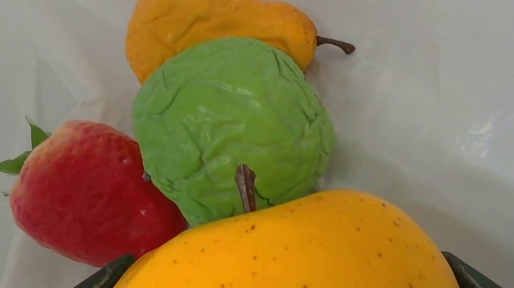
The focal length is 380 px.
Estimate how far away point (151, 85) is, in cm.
12.1
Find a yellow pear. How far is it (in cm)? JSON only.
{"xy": [326, 278], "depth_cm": 6.5}
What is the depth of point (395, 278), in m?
0.068
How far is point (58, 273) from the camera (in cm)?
18.4
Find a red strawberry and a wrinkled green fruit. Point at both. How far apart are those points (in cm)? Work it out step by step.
Red strawberry: at (83, 199), depth ≈ 14.8 cm
Wrinkled green fruit: at (231, 102), depth ≈ 11.0 cm
Offset in the image plane ≈ 7.2 cm
Depth offset = 14.8 - 11.0 = 3.8 cm
Distance = sqrt(offset in the image plane^2 + depth offset^2) = sqrt(7.2^2 + 3.8^2) = 8.1 cm
